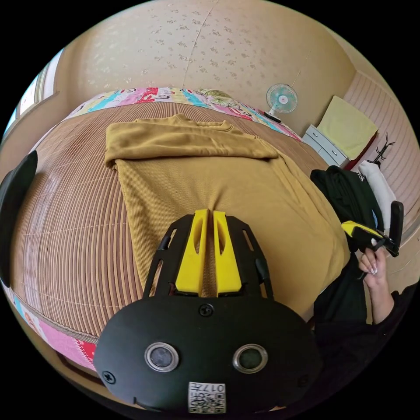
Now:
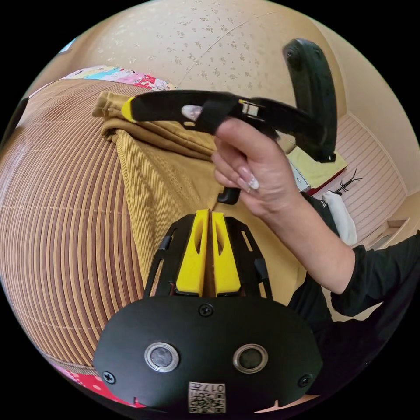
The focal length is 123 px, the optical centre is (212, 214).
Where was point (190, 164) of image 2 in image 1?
[187, 167]
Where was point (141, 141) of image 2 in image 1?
[138, 161]
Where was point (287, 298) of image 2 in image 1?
[309, 297]
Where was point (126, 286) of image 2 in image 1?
[127, 276]
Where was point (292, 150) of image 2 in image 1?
[321, 120]
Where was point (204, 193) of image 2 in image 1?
[202, 193]
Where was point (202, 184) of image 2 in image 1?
[199, 184]
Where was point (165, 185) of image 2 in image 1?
[155, 195]
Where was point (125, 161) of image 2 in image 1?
[122, 184]
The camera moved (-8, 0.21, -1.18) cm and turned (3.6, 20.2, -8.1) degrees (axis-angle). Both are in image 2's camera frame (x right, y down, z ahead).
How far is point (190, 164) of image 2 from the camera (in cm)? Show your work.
In image 1: (187, 167)
Lens distortion: small
With the camera's turn undone = (187, 167) rotated by (-3.6, -20.2, 8.1) degrees = (145, 163)
Disparity in x = 145 − 190 = -45 px
Pixels from centre = 145 − 212 = -67 px
Depth = (focal length × move right − pixels from centre × move ahead) ÷ disparity = (123 × (-8) − (-67) × (-1.18)) ÷ (-45) = (-984 − 79.06) ÷ (-45) = -1063.06 ÷ (-45) = 23.6 cm
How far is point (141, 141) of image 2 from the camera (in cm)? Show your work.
In image 1: (138, 161)
Lens distortion: too large to triangulate
Depth by eye ≈ 17.3 cm
